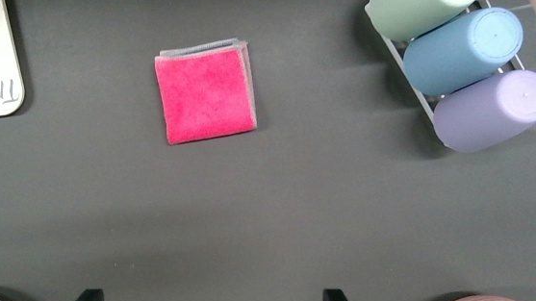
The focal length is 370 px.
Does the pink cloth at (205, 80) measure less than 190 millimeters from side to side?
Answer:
yes
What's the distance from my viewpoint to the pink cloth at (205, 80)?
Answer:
49.0 centimeters
